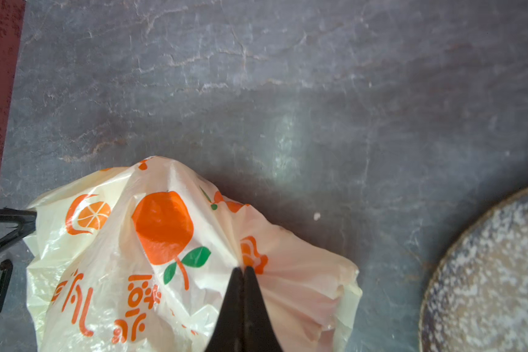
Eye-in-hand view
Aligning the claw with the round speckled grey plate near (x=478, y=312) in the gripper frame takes 18cm to the right and 7cm down.
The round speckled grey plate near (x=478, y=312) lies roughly 20cm from the fingertips.
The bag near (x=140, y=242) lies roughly 7cm from the fingertips.
